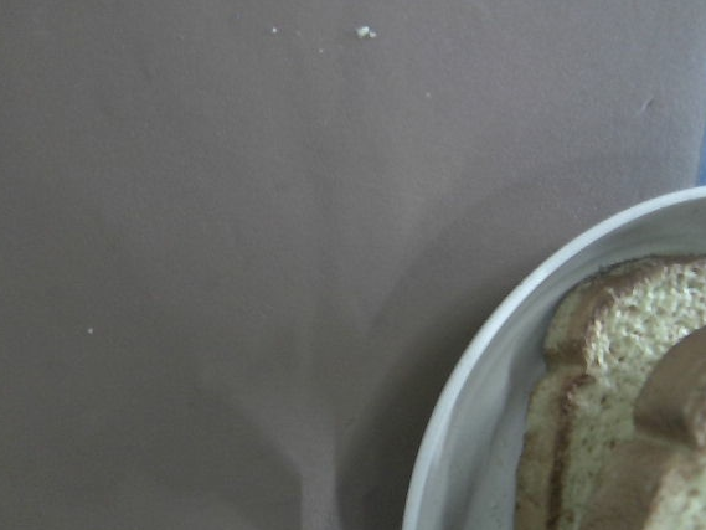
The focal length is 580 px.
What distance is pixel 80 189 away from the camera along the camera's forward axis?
0.148 metres

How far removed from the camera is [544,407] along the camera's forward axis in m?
0.157

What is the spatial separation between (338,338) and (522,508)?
0.228 feet

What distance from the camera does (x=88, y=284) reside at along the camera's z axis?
0.491 ft

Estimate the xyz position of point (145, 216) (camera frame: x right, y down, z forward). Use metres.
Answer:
(-0.054, -0.013, 0.152)

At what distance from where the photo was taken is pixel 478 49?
16.9cm

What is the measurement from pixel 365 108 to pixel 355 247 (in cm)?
3.9

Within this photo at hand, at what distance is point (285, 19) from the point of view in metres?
0.156

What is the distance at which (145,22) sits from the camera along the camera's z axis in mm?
149

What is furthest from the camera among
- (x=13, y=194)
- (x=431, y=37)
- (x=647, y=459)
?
(x=431, y=37)

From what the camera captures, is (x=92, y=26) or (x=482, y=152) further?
(x=482, y=152)

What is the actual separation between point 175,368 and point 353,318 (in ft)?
0.164

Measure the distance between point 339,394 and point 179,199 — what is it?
70mm

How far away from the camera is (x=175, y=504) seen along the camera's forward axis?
15.7cm

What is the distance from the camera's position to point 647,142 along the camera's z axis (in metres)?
0.183

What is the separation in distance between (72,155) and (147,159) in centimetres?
1.8

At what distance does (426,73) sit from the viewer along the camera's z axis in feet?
0.544

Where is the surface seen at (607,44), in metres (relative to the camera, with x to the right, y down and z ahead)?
(0.079, -0.068, 0.178)

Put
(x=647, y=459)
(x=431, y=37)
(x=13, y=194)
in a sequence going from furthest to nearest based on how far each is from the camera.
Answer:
(x=431, y=37) > (x=13, y=194) > (x=647, y=459)

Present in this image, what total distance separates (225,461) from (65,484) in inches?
1.61

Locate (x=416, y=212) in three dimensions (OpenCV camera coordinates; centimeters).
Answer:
(1.8, -1.5, 16.7)

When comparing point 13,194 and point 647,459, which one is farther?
point 13,194

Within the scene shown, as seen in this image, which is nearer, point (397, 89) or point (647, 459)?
point (647, 459)
